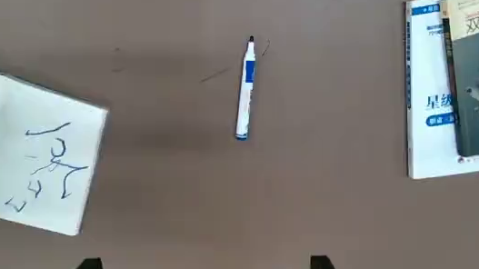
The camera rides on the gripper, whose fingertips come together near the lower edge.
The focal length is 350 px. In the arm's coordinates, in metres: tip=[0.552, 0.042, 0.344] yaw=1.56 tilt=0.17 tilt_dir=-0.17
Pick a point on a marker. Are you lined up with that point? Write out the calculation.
Marker: at (244, 93)
Where the gripper would land: (230, 105)
Gap right in the image ≈ 0.019 m
Gap up in the image ≈ 0.018 m
Image right, in the arm's axes = (cos(yaw), sin(yaw)) = (cos(1.56), sin(1.56)) = (0.011, 1.000)
Image up, in the arm's axes = (-sin(yaw), cos(yaw)) = (-1.000, 0.011)
Move = gap right × image right + gap up × image up = 0.019 × (0.011, 1.000) + 0.018 × (-1.000, 0.011) = (-0.018, 0.019) m
Target = tip + move = (0.552, 0.042) + (-0.018, 0.019) = (0.534, 0.061) m
Length of the move = √((-0.018)² + 0.019²) = 0.026 m
Lined up (within 0.02 m)? 0.026 ≥ 0.02, so no
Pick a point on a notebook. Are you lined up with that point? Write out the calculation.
Notebook: at (19, 156)
Where the gripper would land: (230, 105)
Gap right in the image ≈ -0.300 m
Gap up in the image ≈ -0.072 m
Image right, in the arm's axes = (cos(yaw), sin(yaw)) = (cos(1.56), sin(1.56)) = (0.011, 1.000)
Image up, in the arm's axes = (-sin(yaw), cos(yaw)) = (-1.000, 0.011)
Move = gap right × image right + gap up × image up = -0.300 × (0.011, 1.000) + (-0.072) × (-1.000, 0.011) = (0.069, -0.301) m
Target = tip + move = (0.552, 0.042) + (0.069, -0.301) = (0.621, -0.259) m
Length of the move = √(0.069² + (-0.301)²) = 0.309 m
Lined up (within 0.02 m)? 0.309 ≥ 0.02, so no
